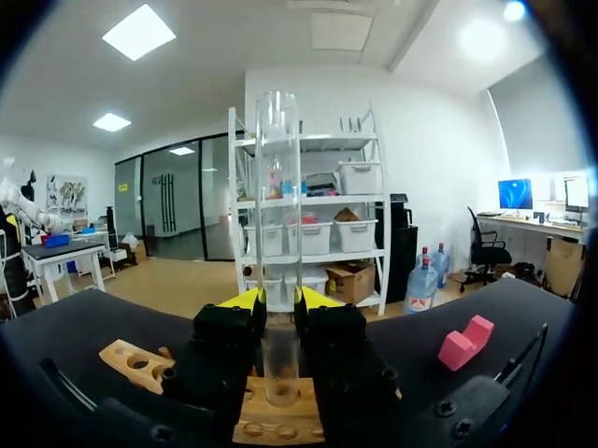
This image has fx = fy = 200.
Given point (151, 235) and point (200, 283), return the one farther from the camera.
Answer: point (151, 235)
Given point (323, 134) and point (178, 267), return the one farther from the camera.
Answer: point (178, 267)
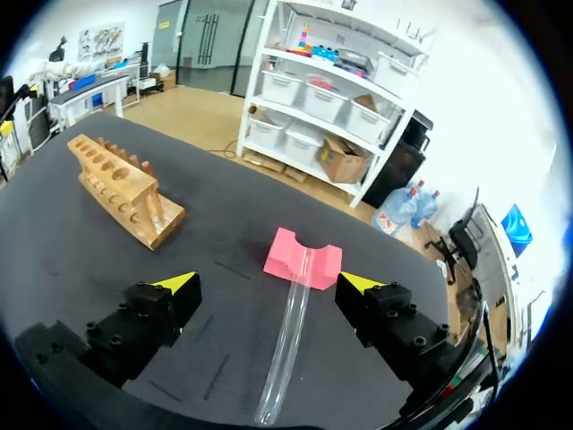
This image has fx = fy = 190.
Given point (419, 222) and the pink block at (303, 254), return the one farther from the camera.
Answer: point (419, 222)
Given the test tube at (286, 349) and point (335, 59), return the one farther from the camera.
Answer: point (335, 59)
